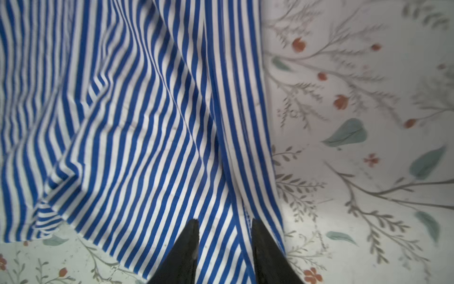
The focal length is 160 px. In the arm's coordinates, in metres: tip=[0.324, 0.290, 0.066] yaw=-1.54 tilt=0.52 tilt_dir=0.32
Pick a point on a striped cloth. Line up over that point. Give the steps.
Striped cloth: pixel (134, 135)
Spot straight below the gripper: (232, 201)
Offset right in the picture ~ -0.086 m
Offset up in the picture ~ 0.055 m
Picture right, in the arm's axes = (cos(yaw), sin(yaw)) = (cos(-1.54), sin(-1.54)) = (0.031, -1.000)
Picture up, in the arm's axes = (-sin(yaw), cos(yaw)) = (1.000, 0.031)
Move = offset right * picture right + offset up * picture up = -0.086 * (0.031, -1.000) + 0.055 * (1.000, 0.031) = (0.052, 0.088) m
New position = tip + move = (0.324, 0.290) + (0.052, 0.088) = (0.376, 0.378) m
Distance to move = sqrt(0.052**2 + 0.088**2) = 0.102 m
Lined up to begin with (within 0.02 m)? 0.102 >= 0.02, so no
